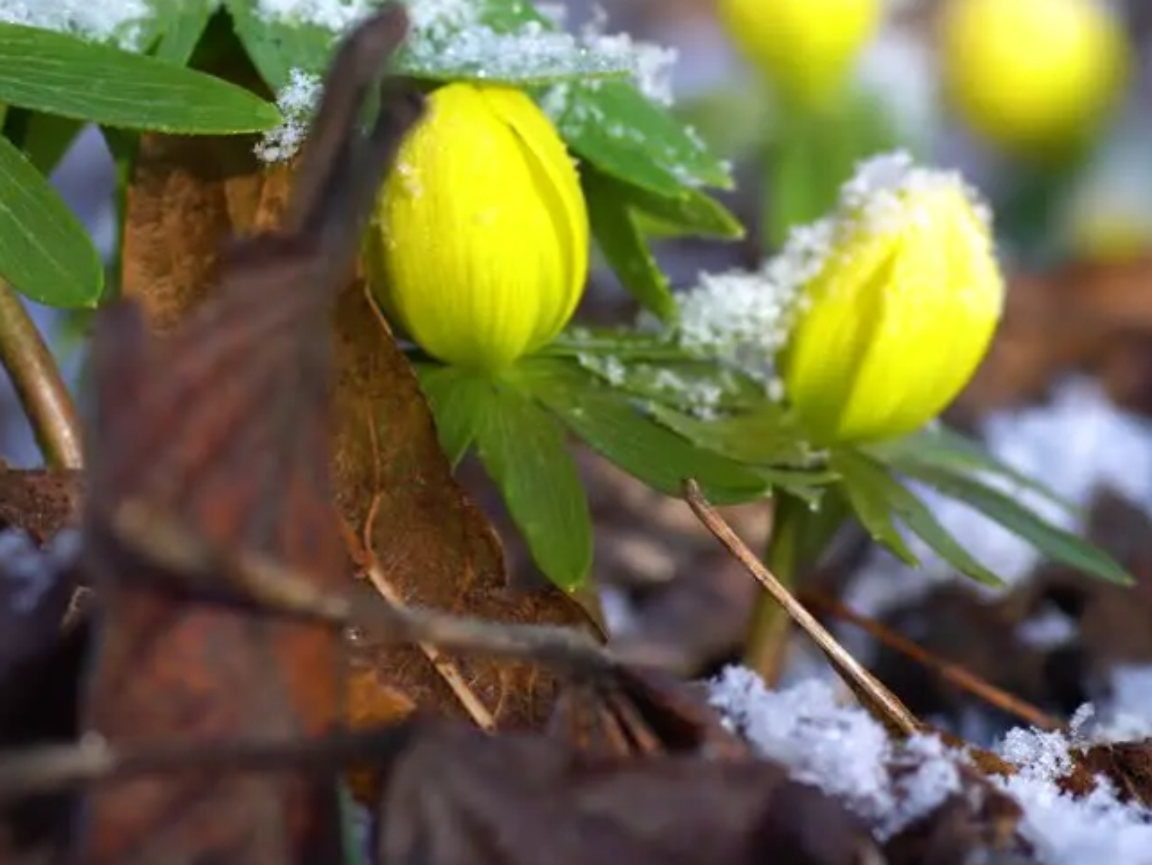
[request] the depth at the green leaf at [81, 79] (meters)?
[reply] About 0.220 meters.
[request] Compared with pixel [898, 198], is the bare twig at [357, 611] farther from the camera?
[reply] No.
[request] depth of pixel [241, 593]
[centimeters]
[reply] About 18.2 centimeters.
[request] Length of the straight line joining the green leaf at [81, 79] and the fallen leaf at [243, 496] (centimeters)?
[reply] About 4.6 centimeters.
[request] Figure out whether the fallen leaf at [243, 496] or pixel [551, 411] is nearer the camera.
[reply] The fallen leaf at [243, 496].
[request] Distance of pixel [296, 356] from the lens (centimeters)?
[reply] About 18.6 centimeters.
